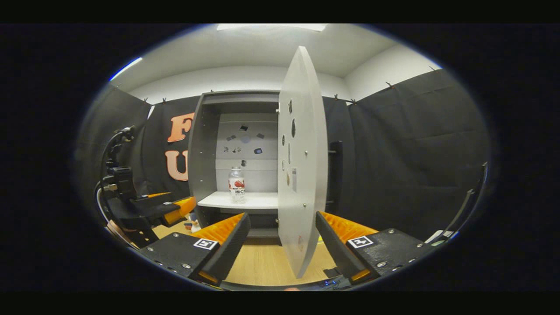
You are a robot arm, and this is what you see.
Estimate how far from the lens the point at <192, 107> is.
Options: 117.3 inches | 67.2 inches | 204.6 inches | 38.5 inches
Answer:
38.5 inches
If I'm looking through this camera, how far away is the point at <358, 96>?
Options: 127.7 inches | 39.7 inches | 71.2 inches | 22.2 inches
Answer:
71.2 inches
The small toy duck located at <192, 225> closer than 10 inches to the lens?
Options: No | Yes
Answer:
No
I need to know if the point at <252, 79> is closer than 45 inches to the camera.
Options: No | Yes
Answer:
No
